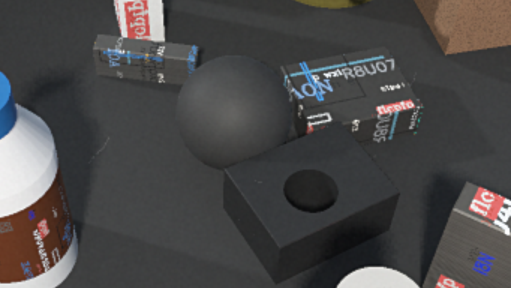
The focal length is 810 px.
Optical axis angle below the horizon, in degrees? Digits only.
49

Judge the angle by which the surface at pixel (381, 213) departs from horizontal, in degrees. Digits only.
90

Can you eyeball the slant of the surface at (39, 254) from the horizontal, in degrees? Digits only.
90

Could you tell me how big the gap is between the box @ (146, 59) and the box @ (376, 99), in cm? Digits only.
5

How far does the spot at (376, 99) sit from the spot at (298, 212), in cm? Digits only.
9

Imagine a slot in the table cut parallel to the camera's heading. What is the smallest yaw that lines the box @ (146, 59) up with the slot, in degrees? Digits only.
86

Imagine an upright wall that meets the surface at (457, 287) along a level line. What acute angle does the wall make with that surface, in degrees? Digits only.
0

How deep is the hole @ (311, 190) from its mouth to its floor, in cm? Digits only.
2

